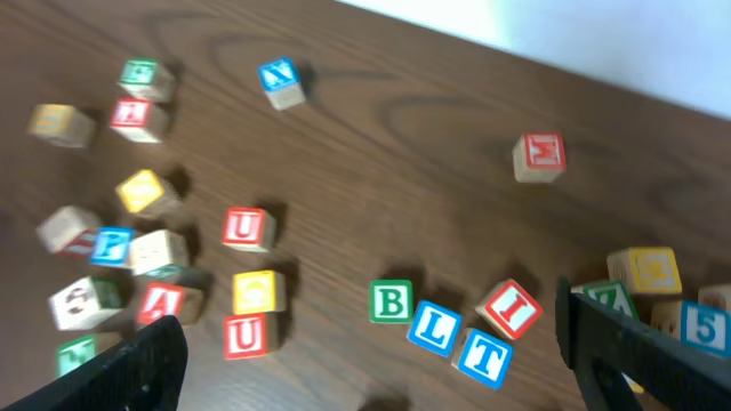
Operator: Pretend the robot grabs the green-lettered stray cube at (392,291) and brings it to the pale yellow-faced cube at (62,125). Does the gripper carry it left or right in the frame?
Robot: left
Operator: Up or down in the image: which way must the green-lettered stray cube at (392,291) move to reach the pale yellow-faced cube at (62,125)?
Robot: up
